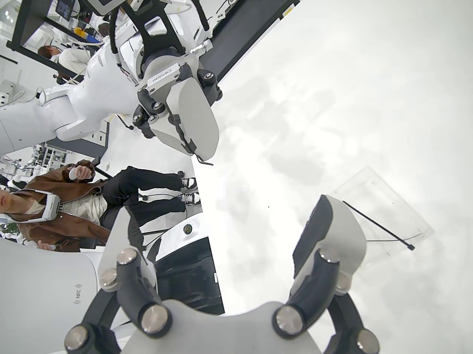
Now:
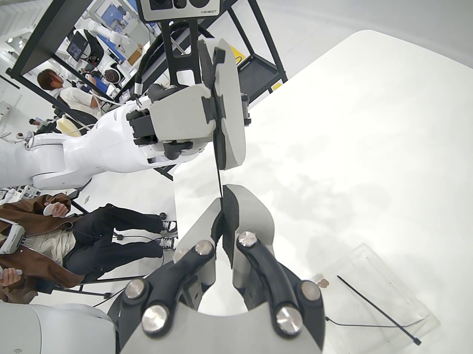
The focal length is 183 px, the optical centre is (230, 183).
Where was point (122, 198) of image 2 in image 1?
[140, 160]
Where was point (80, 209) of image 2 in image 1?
[104, 174]
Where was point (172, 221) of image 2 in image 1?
[191, 178]
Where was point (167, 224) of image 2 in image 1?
[186, 181]
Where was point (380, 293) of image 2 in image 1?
[382, 212]
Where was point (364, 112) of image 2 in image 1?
[376, 34]
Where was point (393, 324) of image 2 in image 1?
[393, 238]
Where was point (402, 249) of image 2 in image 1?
[407, 171]
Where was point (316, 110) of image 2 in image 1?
[325, 38]
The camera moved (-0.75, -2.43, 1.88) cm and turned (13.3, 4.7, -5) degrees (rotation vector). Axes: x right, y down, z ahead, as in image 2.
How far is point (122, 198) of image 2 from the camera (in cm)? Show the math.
Same point in image 1: (140, 160)
Lens distortion: small
Without the rotation = (140, 160) rotated by (-13.3, -4.7, 5) degrees = (122, 194)
Parallax in y = 194 - 198 = -4 px, too small to triangulate
Depth by eye ≈ 172.3 cm
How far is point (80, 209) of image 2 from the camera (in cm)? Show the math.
Same point in image 1: (104, 174)
Lens distortion: too large to triangulate
Depth by eye ≈ 108.5 cm
